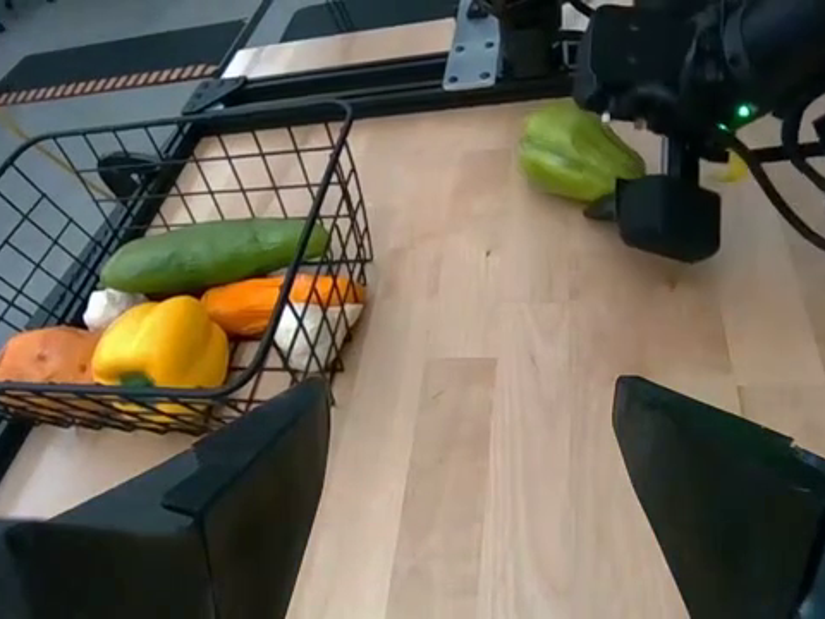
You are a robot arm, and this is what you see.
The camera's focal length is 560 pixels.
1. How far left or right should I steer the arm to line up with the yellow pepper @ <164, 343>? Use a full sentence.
For the fingers to line up with the yellow pepper @ <164, 343>, the hand should shift 172 mm left.
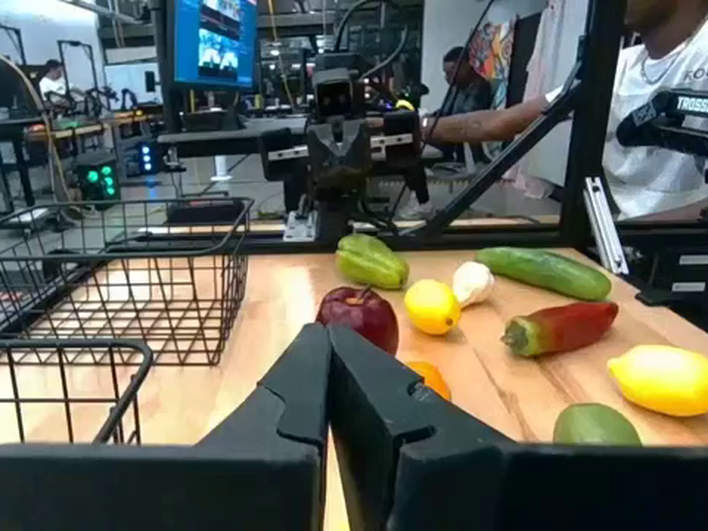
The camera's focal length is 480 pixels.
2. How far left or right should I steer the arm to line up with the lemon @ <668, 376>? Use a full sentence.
For the fingers to line up with the lemon @ <668, 376>, the hand should shift 267 mm right.
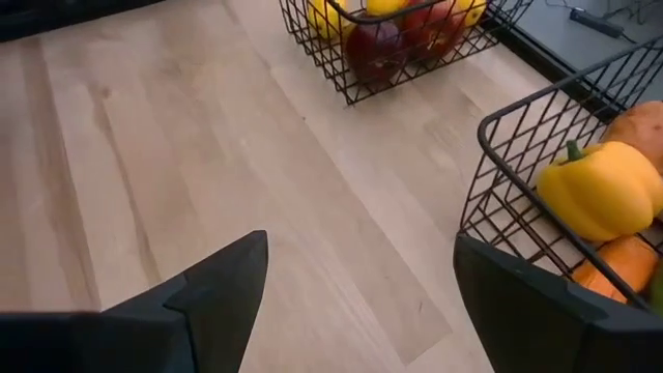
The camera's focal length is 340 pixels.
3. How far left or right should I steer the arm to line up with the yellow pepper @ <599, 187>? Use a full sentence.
For the fingers to line up with the yellow pepper @ <599, 187>, the hand should shift 201 mm right.
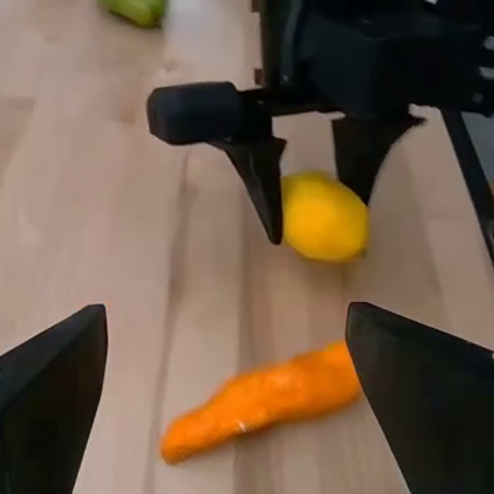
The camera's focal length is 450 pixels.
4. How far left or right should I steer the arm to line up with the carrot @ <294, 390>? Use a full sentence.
For the fingers to line up with the carrot @ <294, 390>, the hand should shift 48 mm right.
